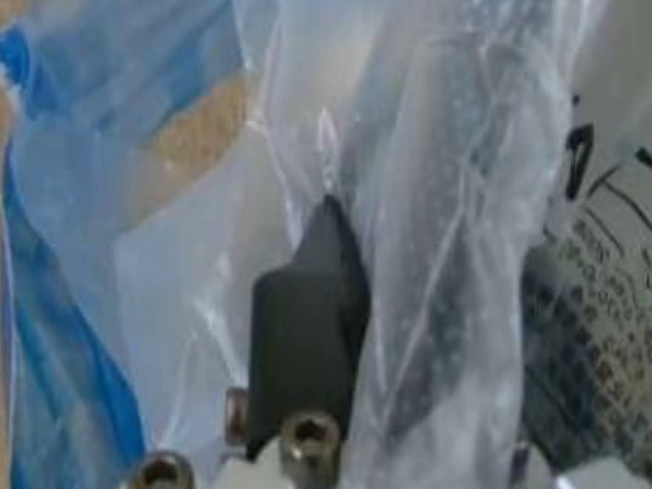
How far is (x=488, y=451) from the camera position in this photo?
95 mm

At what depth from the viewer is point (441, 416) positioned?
9.8 centimetres

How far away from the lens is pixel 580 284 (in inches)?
9.39

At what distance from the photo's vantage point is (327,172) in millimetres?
141

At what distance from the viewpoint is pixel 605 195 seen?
23.0cm

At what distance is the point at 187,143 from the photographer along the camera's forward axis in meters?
0.41

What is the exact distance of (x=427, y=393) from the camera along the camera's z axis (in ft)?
0.33

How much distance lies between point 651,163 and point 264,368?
0.511 feet

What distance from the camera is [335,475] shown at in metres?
0.10

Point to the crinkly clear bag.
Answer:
(470, 13)

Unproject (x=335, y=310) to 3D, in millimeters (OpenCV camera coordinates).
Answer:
(1, 8, 118)

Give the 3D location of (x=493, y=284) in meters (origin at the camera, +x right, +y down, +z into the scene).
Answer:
(0.022, 0.004, 0.100)
